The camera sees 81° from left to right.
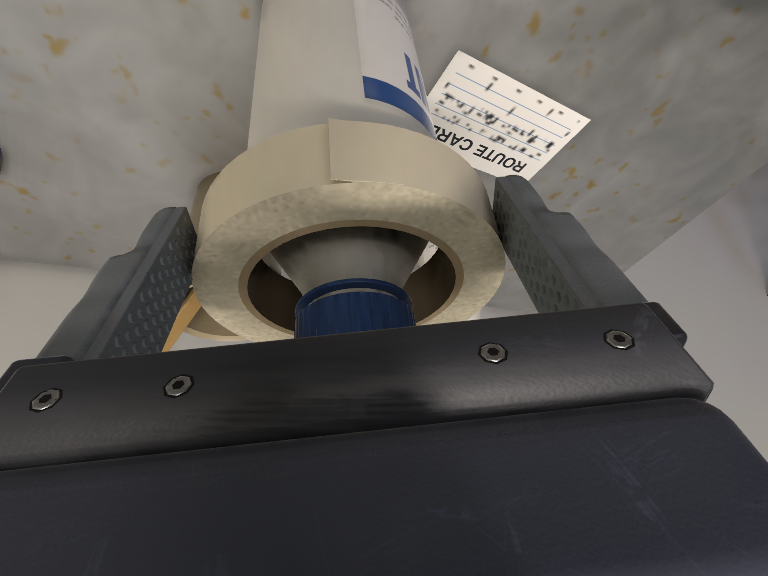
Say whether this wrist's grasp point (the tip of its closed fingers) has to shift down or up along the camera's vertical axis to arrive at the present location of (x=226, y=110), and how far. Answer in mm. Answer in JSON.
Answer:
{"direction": "up", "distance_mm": 98}

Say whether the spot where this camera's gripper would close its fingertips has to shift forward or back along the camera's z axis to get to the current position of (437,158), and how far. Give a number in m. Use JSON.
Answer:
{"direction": "back", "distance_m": 0.024}

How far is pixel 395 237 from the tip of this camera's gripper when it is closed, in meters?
0.020

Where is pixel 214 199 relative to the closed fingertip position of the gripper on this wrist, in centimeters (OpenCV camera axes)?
(-3.9, -0.2, -2.1)

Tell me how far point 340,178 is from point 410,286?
0.300 feet

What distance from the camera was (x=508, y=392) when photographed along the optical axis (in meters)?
0.066

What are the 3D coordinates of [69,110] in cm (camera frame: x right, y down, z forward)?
(-21.1, -11.9, 30.2)

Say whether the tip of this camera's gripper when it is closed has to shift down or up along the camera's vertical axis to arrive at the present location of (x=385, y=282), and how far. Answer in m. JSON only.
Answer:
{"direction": "down", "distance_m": 0.024}

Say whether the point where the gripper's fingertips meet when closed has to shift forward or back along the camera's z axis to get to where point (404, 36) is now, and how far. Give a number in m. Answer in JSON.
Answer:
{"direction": "forward", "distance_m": 0.050}

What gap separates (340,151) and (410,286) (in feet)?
0.294

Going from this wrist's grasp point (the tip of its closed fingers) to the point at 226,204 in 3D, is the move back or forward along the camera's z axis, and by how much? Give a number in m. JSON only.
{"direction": "back", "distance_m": 0.029}

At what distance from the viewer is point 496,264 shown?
161mm

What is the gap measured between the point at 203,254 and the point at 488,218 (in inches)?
3.55

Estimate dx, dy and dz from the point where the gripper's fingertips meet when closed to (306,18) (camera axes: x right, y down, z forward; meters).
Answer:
(-0.020, -0.090, 0.033)

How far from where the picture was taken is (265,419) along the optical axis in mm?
65

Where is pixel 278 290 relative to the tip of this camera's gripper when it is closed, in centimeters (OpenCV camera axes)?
(-3.1, 2.7, 3.1)

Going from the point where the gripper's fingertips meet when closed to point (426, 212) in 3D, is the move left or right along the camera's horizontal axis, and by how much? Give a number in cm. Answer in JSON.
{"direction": "right", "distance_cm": 2.6}

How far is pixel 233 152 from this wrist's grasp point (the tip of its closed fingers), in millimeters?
222

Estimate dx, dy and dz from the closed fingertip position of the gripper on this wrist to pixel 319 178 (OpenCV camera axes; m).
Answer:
(-0.004, -0.004, -0.039)

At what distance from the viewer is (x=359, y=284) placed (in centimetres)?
14.5
